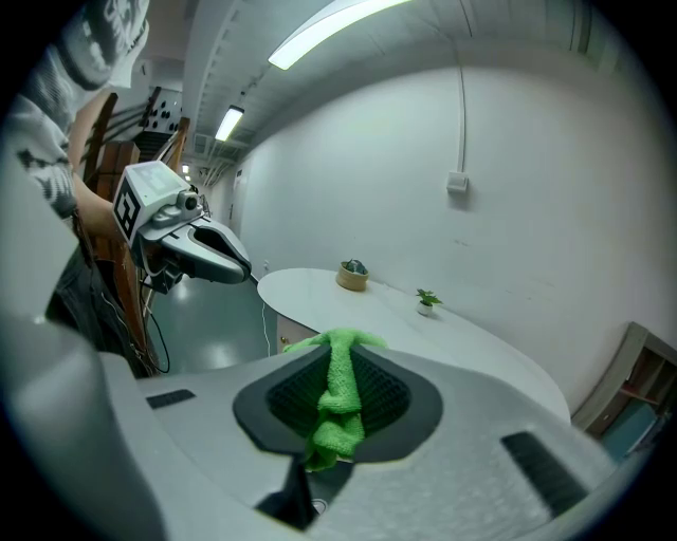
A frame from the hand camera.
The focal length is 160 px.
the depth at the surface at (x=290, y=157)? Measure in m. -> ~1.486 m
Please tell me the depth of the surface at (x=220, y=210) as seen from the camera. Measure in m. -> ~3.736 m
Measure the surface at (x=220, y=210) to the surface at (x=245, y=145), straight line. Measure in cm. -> ~211.9 cm
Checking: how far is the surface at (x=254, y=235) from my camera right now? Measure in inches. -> ~84.7 in
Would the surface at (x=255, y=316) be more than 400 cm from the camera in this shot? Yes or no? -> No
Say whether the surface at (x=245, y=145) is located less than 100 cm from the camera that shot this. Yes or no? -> No
